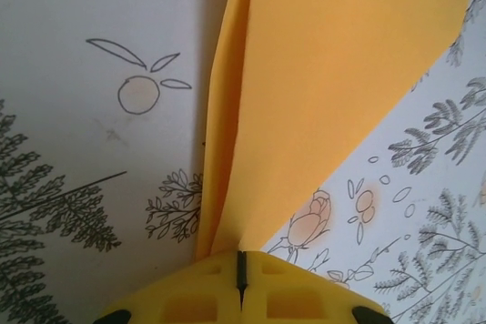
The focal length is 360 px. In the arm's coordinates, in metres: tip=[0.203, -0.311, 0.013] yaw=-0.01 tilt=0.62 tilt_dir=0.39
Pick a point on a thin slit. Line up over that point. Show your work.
Thin slit: at (241, 270)
Where the gripper would land: (236, 264)
Offset right in the image ≈ -0.008 m
Offset up in the image ≈ 0.009 m
Image right, in the arm's axes = (cos(yaw), sin(yaw)) = (cos(-0.01), sin(-0.01)) = (1.000, -0.010)
Image up, in the arm's axes = (-sin(yaw), cos(yaw)) = (0.010, 1.000)
Move = offset right × image right + offset up × image up = -0.008 × (1.000, -0.010) + 0.009 × (0.010, 1.000) = (-0.008, 0.009) m
New position = tip + move = (0.203, -0.311) + (-0.008, 0.009) = (0.195, -0.302) m
Length of the move = √((-0.008)² + 0.009²) = 0.012 m
Lined up before moving (within 0.02 m)? 0.012 < 0.02, so yes
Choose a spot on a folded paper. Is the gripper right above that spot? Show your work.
Folded paper: at (340, 84)
Where the gripper would land: (236, 264)
Offset right in the image ≈ 0.036 m
Offset up in the image ≈ 0.046 m
Image right, in the arm's axes = (cos(yaw), sin(yaw)) = (cos(-0.01), sin(-0.01)) = (1.000, -0.010)
Image up, in the arm's axes = (-sin(yaw), cos(yaw)) = (0.010, 1.000)
Move = offset right × image right + offset up × image up = 0.036 × (1.000, -0.010) + 0.046 × (0.010, 1.000) = (0.036, 0.046) m
New position = tip + move = (0.203, -0.311) + (0.036, 0.046) = (0.239, -0.265) m
Length of the move = √(0.036² + 0.046²) = 0.058 m
Lined up (within 0.02 m)? 0.058 ≥ 0.02, so no
